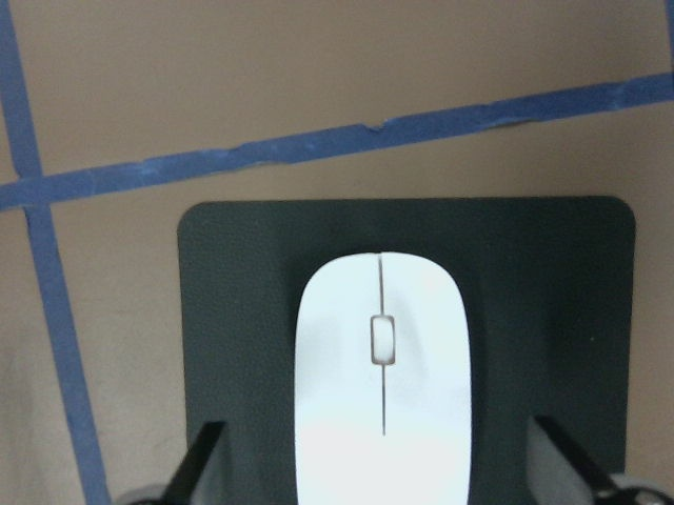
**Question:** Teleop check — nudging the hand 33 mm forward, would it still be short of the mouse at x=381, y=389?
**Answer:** no

